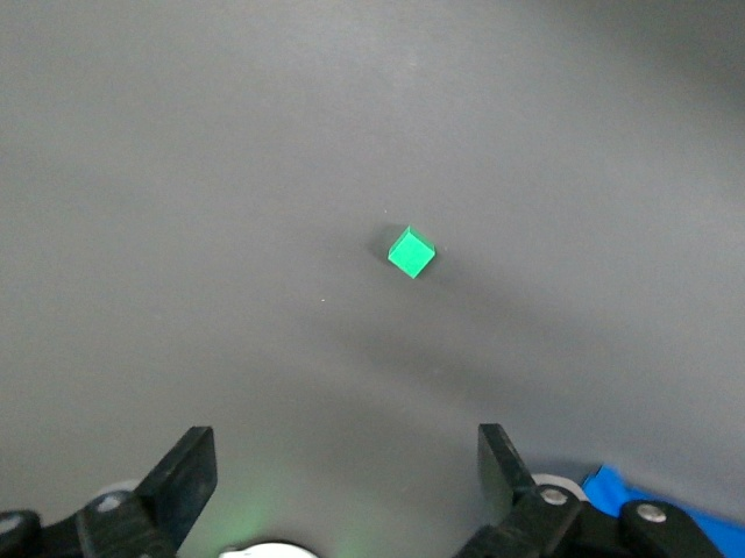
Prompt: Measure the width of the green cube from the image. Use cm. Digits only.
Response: 3.9

